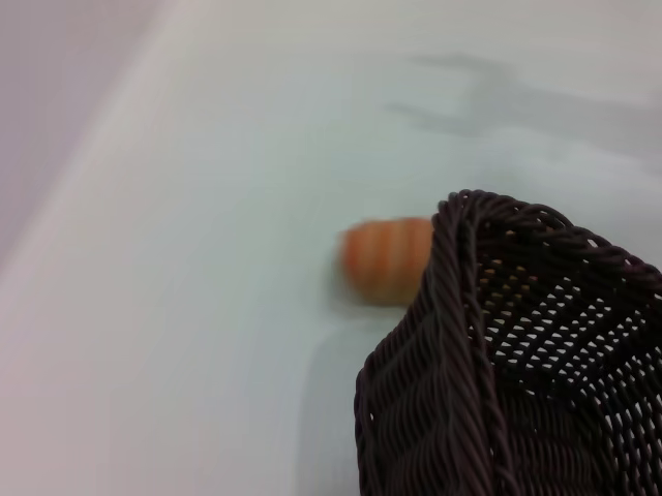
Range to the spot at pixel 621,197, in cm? ~46.0 centimetres
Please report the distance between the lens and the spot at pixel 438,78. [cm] ~53.3 centimetres
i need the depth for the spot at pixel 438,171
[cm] ~48.0 centimetres
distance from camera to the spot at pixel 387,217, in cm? ~45.9 centimetres
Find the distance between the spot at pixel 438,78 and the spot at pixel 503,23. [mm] ~92 millimetres
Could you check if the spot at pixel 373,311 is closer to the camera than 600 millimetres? Yes
